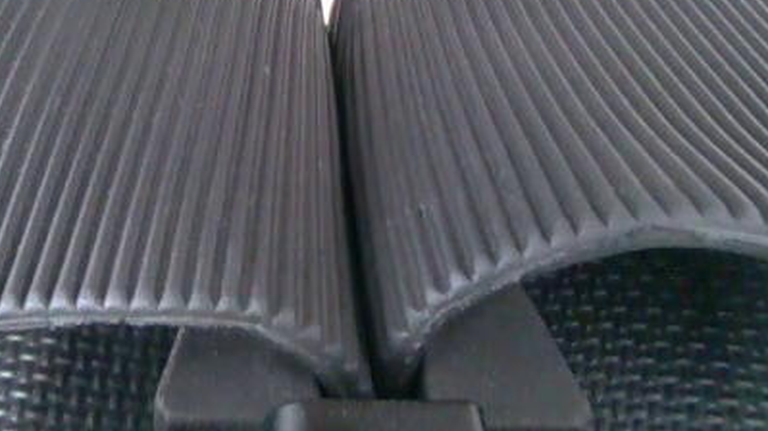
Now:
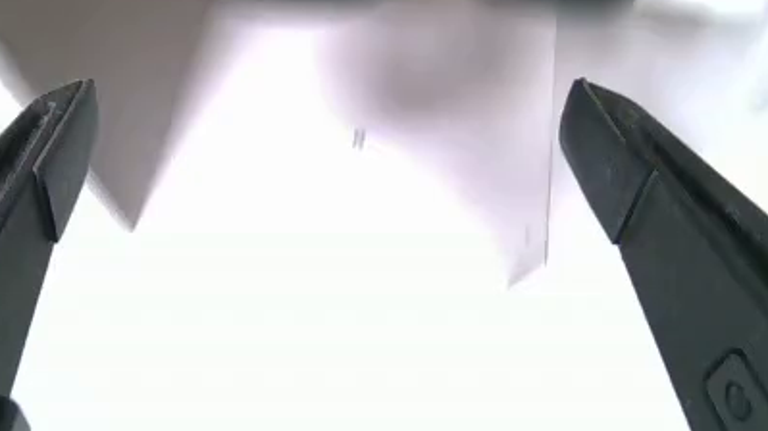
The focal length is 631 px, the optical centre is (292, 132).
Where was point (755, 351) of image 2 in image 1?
on the gripper
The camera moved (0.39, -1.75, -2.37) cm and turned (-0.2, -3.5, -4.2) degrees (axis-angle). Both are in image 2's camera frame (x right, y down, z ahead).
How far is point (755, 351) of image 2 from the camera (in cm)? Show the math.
In image 1: it moves with the camera, so can't triangulate
Estimated depth ~ 7.3 cm
